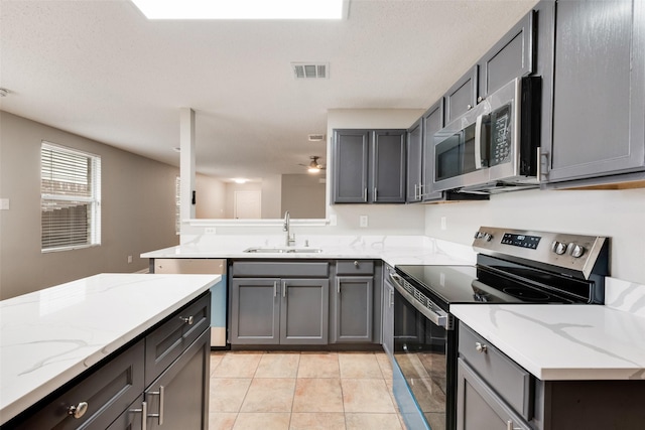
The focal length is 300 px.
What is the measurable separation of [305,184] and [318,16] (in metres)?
6.68

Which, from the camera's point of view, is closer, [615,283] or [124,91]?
[615,283]

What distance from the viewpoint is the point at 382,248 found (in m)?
3.06

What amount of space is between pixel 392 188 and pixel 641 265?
192 centimetres

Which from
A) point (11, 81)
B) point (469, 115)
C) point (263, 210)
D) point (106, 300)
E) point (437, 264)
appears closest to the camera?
point (106, 300)

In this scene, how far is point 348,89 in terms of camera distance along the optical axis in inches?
103

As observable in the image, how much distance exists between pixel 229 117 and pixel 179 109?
1.67 feet

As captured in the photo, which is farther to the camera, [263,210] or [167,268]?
[263,210]

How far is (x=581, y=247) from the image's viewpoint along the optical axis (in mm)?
1241

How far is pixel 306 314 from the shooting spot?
2.58 m

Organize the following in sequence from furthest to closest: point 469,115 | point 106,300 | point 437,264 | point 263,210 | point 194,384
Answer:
point 263,210, point 437,264, point 469,115, point 194,384, point 106,300

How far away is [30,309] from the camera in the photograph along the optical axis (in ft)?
3.09

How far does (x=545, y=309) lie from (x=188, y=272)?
240cm

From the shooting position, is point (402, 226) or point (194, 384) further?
point (402, 226)

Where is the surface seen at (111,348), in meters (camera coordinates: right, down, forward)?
(-0.51, 0.32, 0.72)

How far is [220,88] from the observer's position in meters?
2.64

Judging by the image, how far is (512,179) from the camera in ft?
4.18

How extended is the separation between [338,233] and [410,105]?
1475 millimetres

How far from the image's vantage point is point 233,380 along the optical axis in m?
2.20

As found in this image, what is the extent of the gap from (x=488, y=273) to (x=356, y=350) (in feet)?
4.62

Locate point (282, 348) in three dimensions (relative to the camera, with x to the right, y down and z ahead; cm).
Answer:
(-35, 117, 264)

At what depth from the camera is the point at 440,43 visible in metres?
1.95

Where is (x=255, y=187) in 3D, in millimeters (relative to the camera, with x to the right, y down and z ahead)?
(-2390, -970, 10766)
